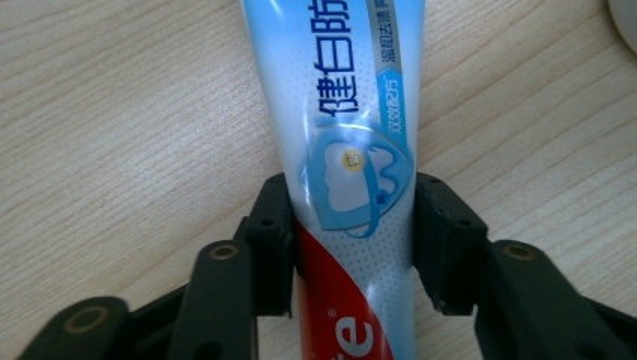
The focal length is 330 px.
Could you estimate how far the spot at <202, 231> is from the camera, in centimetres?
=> 11.5 cm
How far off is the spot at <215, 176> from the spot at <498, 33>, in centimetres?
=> 10.4 cm
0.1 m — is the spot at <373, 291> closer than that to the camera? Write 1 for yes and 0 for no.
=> 1
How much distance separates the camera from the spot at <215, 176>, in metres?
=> 0.111 m
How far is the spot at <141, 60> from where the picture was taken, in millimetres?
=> 105 mm
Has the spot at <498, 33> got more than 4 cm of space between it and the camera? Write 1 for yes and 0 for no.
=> 1
